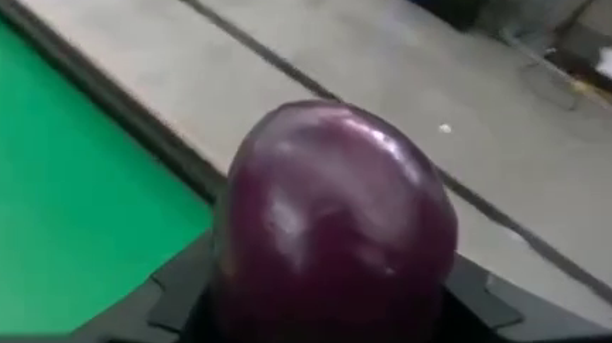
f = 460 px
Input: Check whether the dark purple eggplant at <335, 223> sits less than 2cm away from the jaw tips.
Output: no
